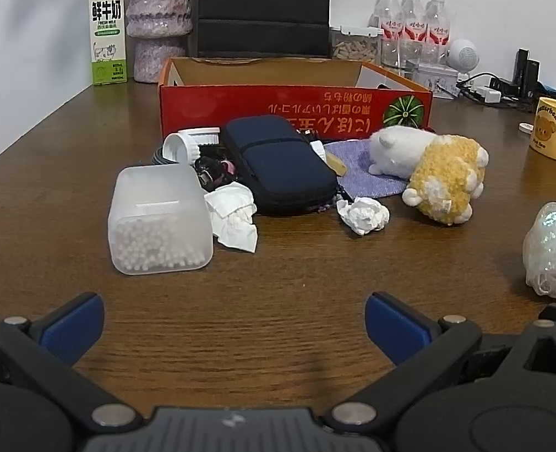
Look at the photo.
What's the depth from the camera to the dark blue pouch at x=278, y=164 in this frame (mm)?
336 mm
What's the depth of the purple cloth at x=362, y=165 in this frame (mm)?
423 mm
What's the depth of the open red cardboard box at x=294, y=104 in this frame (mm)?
443 mm
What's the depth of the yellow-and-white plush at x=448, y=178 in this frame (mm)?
309 mm
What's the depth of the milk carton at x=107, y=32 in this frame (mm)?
705 mm
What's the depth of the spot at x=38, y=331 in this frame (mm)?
95 mm
